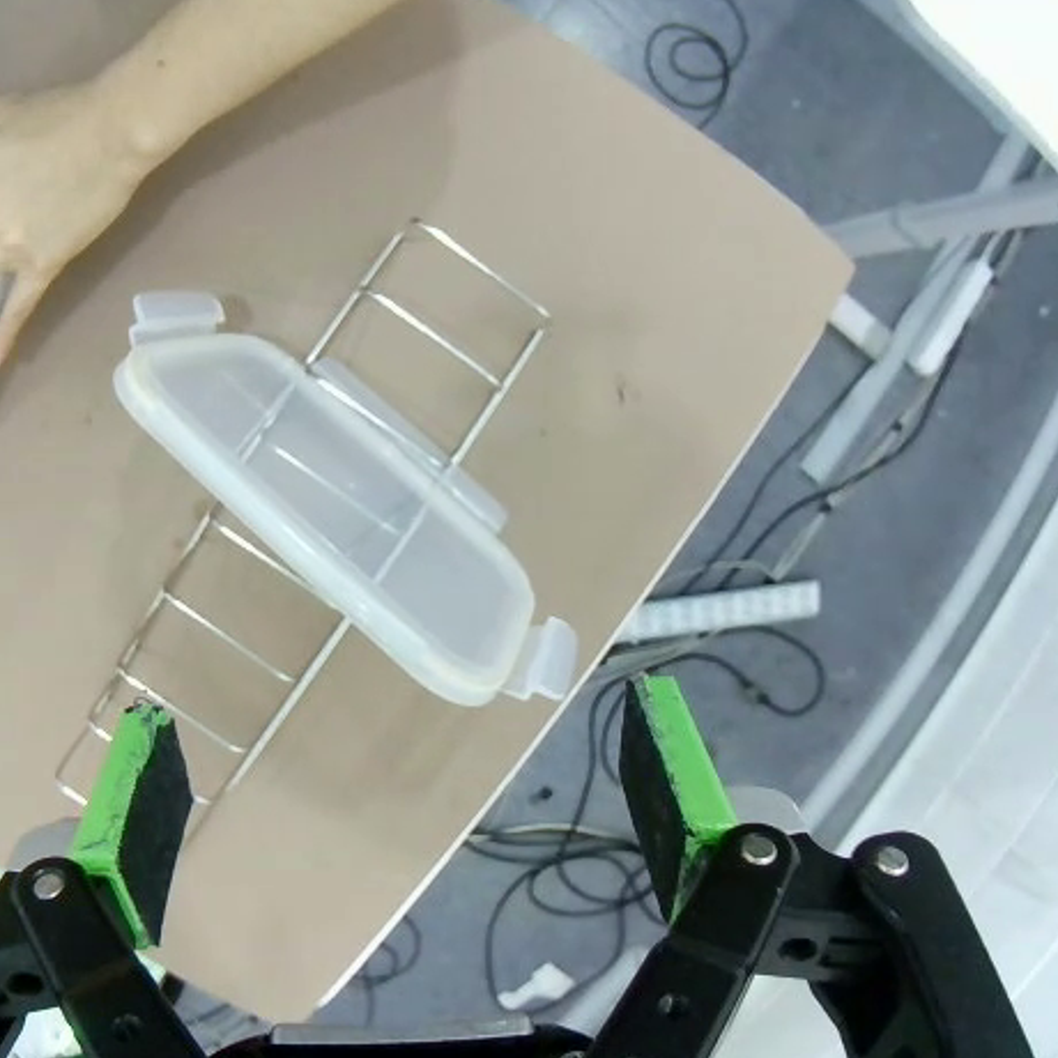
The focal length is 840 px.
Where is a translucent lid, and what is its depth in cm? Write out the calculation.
Pixel: (343, 502)
Opposite edges: (173, 337), (516, 664)
Size in pixels = sqrt((516 - 173)^2 + (664 - 337)^2) = 474 px
Physical size ≈ 19.6 cm
Depth = focal length * physical size / size in pixels = 840 * 19.6 / 474 = 34.7 cm
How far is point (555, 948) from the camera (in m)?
1.570
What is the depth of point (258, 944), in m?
0.480
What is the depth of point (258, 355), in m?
0.395
